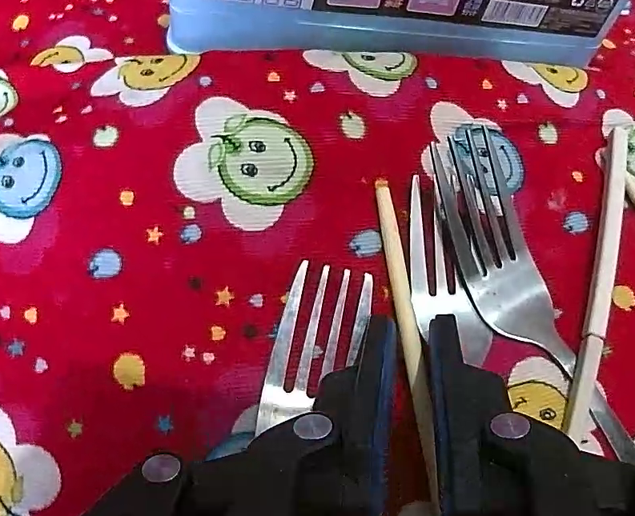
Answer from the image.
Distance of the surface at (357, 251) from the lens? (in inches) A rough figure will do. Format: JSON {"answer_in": 5}
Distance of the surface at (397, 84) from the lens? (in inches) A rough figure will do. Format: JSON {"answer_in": 6}
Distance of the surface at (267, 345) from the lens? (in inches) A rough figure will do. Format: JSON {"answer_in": 5}
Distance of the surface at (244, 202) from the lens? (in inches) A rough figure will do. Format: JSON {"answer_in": 5}
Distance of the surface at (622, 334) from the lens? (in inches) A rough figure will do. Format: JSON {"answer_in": 5}
